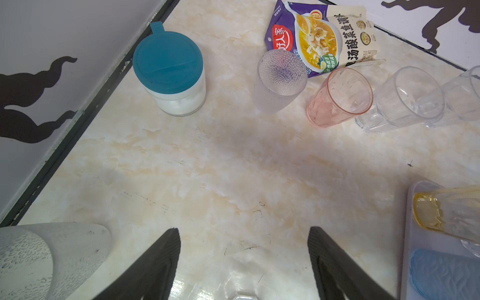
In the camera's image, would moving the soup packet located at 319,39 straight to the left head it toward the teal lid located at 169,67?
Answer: yes
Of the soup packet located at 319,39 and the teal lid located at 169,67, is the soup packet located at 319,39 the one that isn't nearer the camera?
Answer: yes
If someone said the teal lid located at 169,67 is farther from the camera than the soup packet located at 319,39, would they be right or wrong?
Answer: wrong
